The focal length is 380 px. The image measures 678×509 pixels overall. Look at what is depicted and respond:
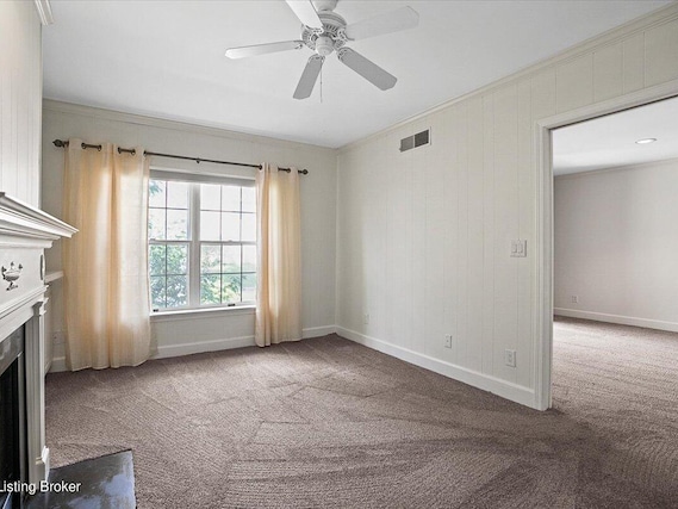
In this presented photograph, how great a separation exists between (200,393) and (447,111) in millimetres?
3254

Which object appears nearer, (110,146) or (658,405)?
(658,405)

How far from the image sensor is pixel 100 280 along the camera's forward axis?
358 cm

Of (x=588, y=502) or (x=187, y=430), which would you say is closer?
(x=588, y=502)

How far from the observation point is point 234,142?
4406 mm

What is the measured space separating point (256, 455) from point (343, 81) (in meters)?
2.72

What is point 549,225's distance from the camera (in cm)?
281

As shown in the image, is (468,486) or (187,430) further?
(187,430)

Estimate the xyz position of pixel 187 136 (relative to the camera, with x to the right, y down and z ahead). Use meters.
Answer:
(-1.65, -1.28, 4.13)

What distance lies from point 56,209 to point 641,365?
233 inches

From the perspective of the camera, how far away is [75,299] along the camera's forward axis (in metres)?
3.48

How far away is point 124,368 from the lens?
3603mm

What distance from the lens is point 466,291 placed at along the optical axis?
11.1 feet

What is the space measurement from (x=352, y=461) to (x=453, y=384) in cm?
153

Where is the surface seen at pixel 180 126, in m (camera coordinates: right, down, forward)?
(-1.70, -1.37, 4.06)

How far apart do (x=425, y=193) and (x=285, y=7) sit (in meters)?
2.16

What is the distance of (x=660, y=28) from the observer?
2235mm

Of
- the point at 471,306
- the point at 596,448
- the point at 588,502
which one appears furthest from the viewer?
the point at 471,306

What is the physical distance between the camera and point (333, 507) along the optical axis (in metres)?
1.74

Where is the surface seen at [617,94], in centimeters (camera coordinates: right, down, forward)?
(172, -99, 242)

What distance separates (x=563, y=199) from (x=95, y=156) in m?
7.17

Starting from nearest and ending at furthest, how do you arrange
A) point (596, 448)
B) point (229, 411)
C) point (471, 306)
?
1. point (596, 448)
2. point (229, 411)
3. point (471, 306)

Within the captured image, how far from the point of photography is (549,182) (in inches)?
111
